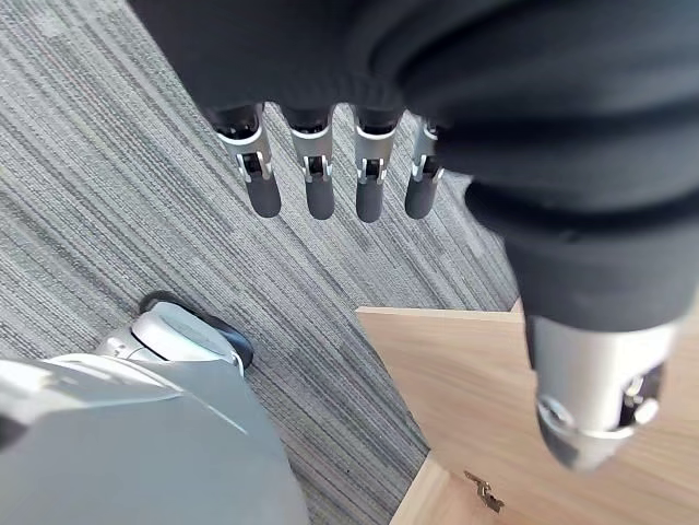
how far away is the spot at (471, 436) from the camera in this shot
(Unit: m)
It's roughly 0.574 m from the lens.

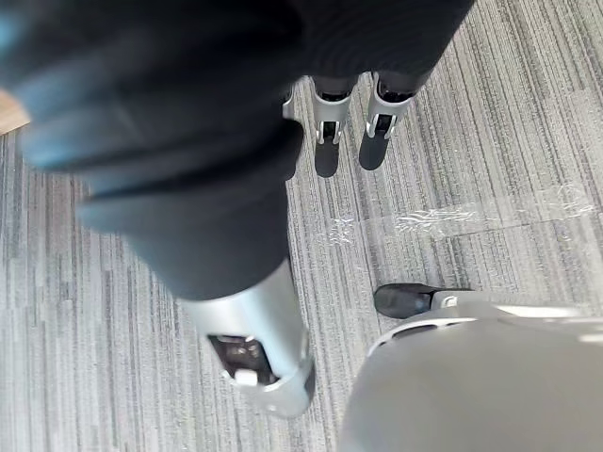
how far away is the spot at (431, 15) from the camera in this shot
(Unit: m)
It's roughly 0.064 m from the lens.

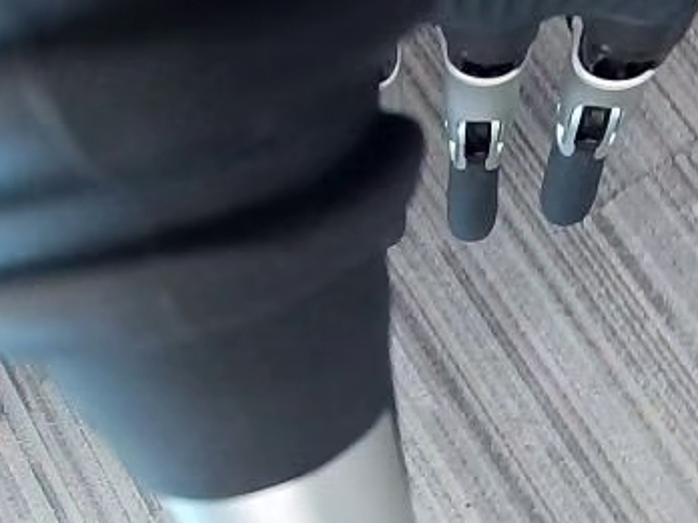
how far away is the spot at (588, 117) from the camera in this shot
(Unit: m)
It's roughly 0.155 m from the lens.

